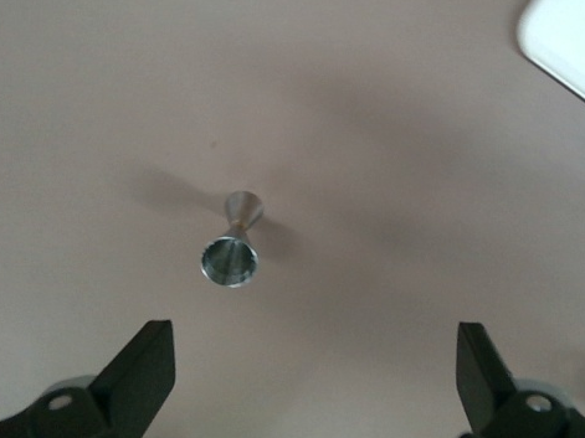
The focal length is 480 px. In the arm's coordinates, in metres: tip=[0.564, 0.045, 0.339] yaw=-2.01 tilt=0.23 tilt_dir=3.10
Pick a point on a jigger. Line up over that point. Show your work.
Jigger: pixel (231, 258)
Where the gripper would land: (303, 130)
Gap right in the picture ≈ -0.068 m
Gap up in the picture ≈ -0.090 m
Picture right, in the arm's axes = (cos(yaw), sin(yaw)) = (cos(-2.01), sin(-2.01)) = (-0.425, -0.905)
Picture up, in the arm's axes = (-sin(yaw), cos(yaw)) = (0.905, -0.425)
Move = gap right * picture right + gap up * picture up = -0.068 * (-0.425, -0.905) + (-0.090) * (0.905, -0.425) = (-0.053, 0.100) m
Target = tip + move = (0.564, 0.045) + (-0.053, 0.100) = (0.511, 0.145) m
Length of the move = sqrt((-0.053)^2 + 0.100^2) = 0.113 m
Already lined up (within 0.02 m)? 0.113 >= 0.02, so no
